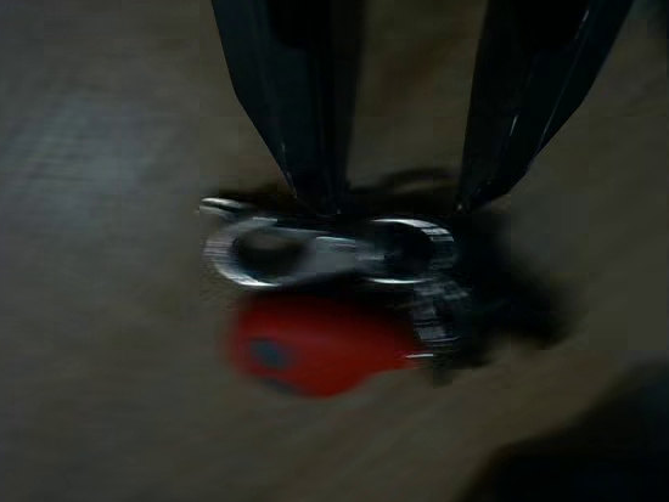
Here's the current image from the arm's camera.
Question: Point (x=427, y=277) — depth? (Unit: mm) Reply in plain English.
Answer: 115 millimetres or so.

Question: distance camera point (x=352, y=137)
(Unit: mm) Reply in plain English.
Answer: It's about 106 millimetres away.

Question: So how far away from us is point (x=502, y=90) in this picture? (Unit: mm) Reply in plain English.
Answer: Looks like 77 millimetres.

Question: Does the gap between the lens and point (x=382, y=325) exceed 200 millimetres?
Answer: no

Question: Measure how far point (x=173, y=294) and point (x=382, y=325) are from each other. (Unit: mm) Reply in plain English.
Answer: Approximately 53 millimetres.

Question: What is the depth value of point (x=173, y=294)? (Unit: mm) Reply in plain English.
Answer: Close to 124 millimetres.

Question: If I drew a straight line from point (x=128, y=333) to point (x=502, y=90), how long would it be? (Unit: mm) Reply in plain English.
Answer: It comes to 108 millimetres.

